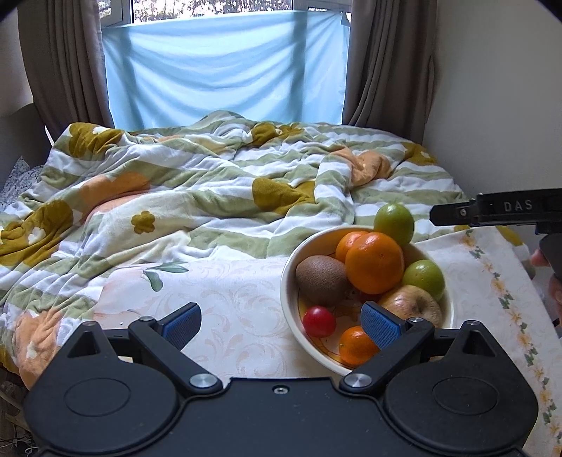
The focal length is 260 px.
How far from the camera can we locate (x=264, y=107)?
127.2 cm

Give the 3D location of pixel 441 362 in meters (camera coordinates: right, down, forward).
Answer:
(0.047, 0.035, 0.062)

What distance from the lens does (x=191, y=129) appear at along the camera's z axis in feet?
3.275

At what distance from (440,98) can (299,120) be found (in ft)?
2.555

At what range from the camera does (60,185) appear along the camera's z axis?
66.2 centimetres

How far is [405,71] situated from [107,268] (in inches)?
58.10

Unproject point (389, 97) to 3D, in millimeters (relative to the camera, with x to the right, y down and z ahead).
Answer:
(560, -766, 1124)

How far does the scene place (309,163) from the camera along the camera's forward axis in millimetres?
825

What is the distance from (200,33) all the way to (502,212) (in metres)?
1.403

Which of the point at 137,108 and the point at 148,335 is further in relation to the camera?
the point at 137,108

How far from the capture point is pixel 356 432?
0.044m

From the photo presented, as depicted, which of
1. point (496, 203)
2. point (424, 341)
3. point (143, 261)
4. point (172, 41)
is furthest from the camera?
point (172, 41)

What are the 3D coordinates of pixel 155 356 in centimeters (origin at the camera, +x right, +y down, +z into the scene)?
(-3.9, 3.5, 7.0)

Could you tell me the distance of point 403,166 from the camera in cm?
87.3

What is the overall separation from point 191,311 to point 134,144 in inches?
32.16

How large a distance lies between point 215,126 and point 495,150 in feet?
3.752

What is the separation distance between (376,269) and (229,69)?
1.310 metres

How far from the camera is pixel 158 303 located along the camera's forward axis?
10.74 inches

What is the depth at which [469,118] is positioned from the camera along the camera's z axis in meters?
0.799

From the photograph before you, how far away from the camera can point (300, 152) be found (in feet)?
2.936

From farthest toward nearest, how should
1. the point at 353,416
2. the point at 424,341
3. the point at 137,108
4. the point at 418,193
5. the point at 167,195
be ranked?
the point at 137,108
the point at 418,193
the point at 167,195
the point at 424,341
the point at 353,416

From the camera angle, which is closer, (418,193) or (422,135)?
(418,193)
